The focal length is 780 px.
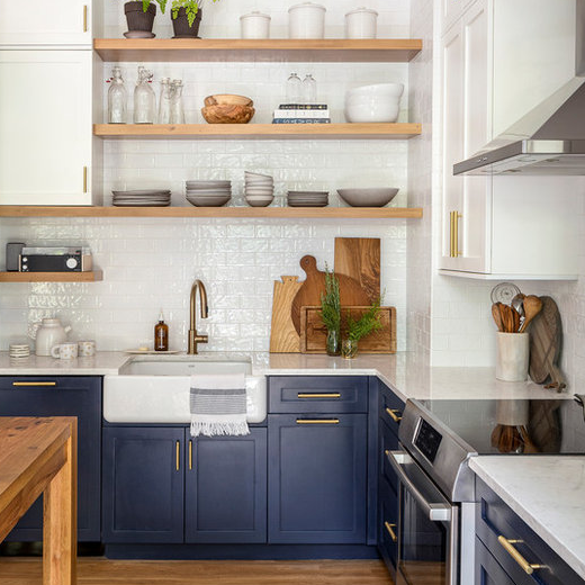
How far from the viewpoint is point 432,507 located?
209 cm

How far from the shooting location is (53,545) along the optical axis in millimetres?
2099

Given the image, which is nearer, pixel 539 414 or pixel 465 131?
pixel 539 414

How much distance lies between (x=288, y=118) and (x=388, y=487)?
1.82 m

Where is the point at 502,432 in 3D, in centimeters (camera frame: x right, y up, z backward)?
(61, -41, -231)

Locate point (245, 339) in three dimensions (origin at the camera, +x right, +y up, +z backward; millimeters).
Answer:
(-249, -247, -4145)

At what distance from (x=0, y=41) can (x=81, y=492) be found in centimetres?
217

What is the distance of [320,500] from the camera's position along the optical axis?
3.58m

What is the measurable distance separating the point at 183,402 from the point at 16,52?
187cm

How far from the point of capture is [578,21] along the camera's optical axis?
8.56ft

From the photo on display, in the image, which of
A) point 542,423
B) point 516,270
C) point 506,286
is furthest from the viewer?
point 506,286

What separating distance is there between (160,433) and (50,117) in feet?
5.28

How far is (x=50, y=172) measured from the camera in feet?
12.2

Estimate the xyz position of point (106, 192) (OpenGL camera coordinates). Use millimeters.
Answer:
(-991, 530, -4085)

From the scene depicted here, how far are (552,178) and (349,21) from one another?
148 centimetres

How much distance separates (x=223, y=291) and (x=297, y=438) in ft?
3.16

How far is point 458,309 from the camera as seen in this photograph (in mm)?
3590

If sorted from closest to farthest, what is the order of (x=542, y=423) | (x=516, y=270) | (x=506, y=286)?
(x=542, y=423)
(x=516, y=270)
(x=506, y=286)

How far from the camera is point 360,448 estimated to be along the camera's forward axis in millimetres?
3572

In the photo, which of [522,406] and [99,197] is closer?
[522,406]

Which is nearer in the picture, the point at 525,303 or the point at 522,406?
the point at 522,406

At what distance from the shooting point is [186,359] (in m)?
3.91

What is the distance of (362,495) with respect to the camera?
359 cm
